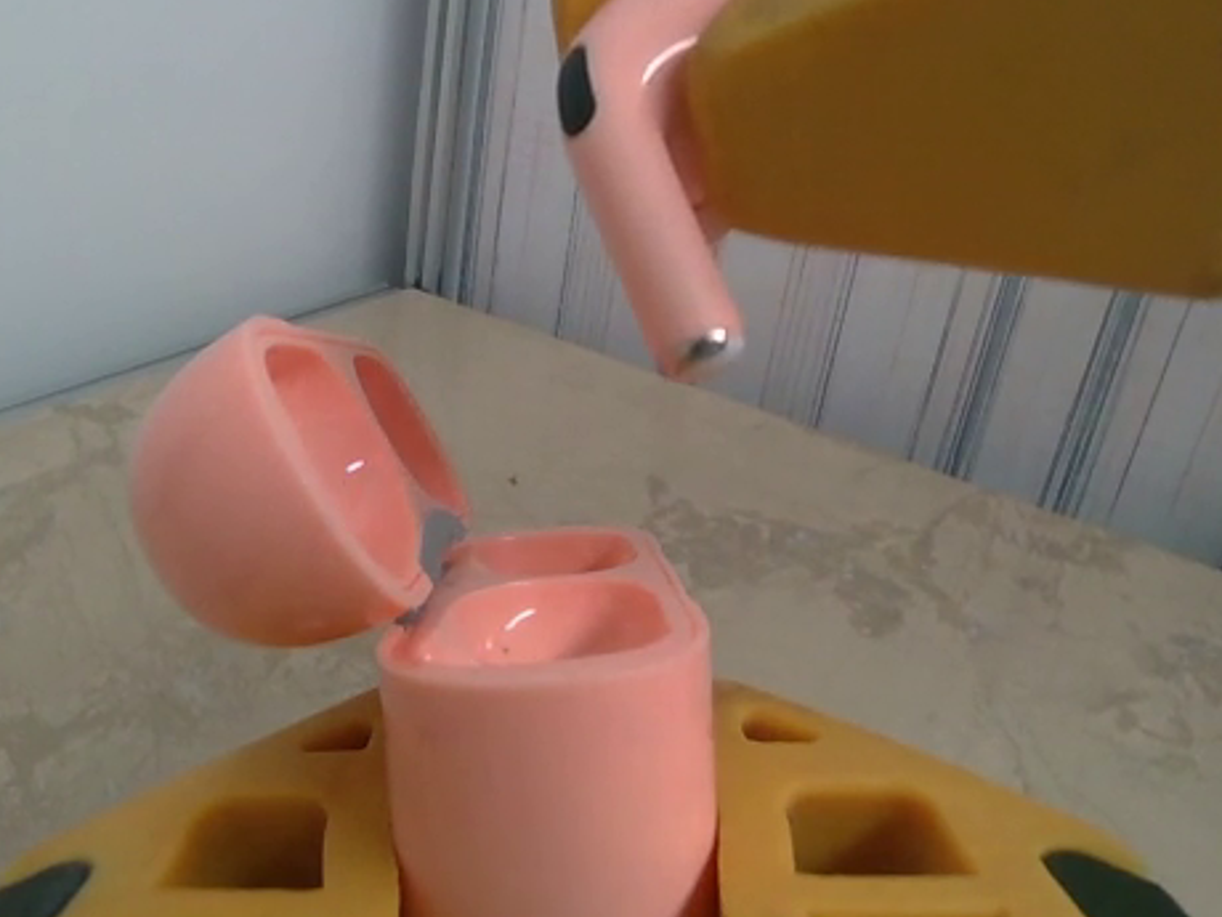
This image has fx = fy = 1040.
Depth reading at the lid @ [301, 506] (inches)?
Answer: 2 inches
